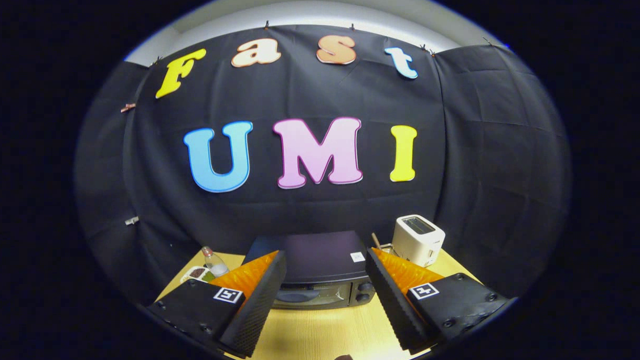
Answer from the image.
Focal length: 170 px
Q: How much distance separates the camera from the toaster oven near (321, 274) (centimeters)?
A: About 31.8 cm
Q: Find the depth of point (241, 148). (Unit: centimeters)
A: About 62.5 cm
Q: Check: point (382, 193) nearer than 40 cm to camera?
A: No
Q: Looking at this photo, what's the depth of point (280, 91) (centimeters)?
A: About 60.3 cm
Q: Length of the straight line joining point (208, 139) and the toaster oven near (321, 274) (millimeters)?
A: About 710 mm
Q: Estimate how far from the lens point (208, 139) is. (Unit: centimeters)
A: About 59.4 cm
